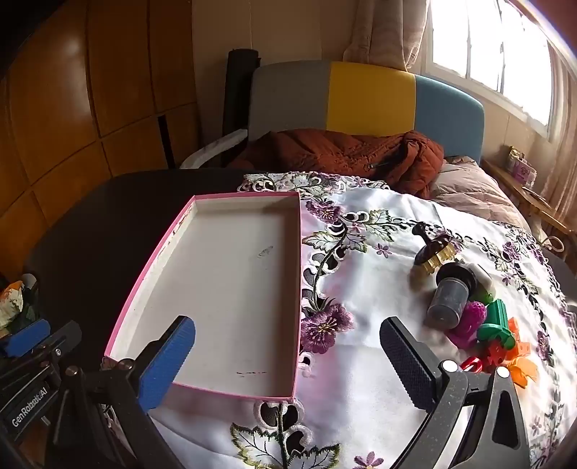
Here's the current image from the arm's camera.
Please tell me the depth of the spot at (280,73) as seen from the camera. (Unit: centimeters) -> around 76.0 cm
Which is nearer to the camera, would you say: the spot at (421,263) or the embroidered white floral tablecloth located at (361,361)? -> the embroidered white floral tablecloth located at (361,361)
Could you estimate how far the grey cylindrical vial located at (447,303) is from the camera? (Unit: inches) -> around 7.1 in
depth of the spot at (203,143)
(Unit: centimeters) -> around 130.9 cm
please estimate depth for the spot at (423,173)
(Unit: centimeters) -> around 55.1 cm
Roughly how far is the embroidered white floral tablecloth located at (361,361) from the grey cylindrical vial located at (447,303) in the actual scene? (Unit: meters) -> around 0.109 m
